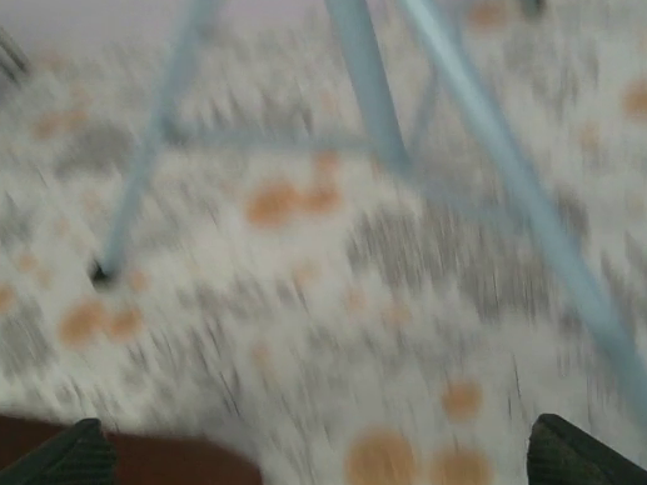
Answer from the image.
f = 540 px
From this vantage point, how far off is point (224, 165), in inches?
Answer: 18.6 in
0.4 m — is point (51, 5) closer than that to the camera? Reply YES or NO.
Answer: NO
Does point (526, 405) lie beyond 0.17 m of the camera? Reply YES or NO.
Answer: YES
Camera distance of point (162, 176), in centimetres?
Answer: 49.0 cm
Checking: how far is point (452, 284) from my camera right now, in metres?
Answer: 0.329 m
